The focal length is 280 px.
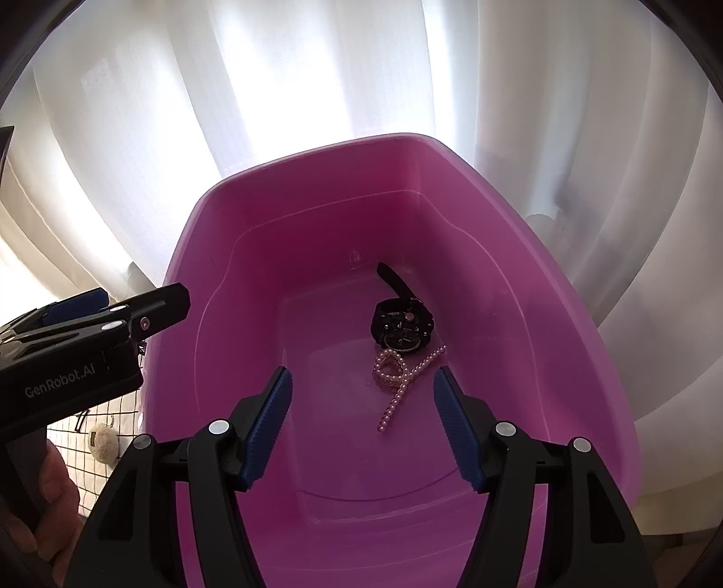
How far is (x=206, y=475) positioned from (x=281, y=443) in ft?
0.76

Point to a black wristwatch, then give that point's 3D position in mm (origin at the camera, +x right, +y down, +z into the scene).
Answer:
(402, 328), at (44, 22, 286)

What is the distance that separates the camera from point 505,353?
0.18 metres

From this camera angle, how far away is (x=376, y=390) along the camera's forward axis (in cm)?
28.6

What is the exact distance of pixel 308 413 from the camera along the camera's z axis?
0.28m

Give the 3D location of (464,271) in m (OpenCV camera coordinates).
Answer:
(0.089, -0.031, 0.226)

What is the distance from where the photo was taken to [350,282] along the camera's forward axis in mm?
369

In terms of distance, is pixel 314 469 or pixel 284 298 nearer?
pixel 314 469

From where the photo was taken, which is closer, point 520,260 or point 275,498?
point 520,260

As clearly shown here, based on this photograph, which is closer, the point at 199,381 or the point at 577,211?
the point at 199,381

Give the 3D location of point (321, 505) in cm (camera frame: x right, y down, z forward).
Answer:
(-3.9, 19.8, 22.4)

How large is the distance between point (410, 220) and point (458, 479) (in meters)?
0.28

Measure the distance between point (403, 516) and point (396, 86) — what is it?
0.42m

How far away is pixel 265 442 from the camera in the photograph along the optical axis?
0.261ft

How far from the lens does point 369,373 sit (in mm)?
297

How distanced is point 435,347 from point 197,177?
36.4 cm

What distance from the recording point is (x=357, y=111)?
243 mm

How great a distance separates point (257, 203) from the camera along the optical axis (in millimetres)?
262
